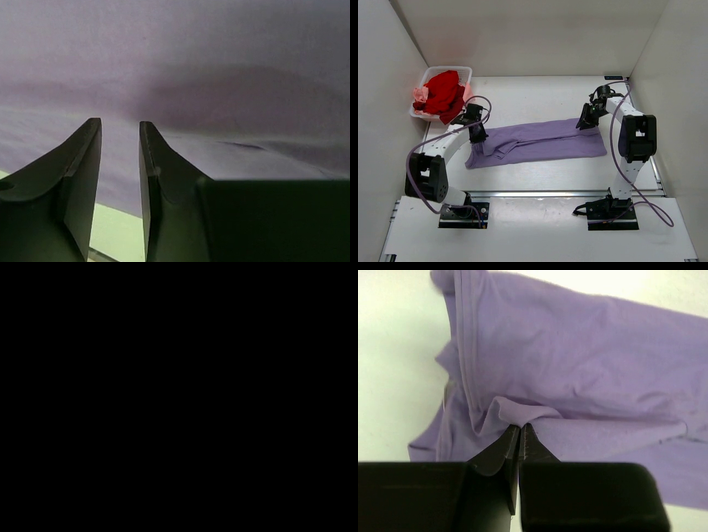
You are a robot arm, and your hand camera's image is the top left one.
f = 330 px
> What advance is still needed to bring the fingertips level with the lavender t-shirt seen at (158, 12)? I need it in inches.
1.9 inches ahead.
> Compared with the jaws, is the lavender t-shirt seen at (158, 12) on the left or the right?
The lavender t-shirt seen at (158, 12)? right.
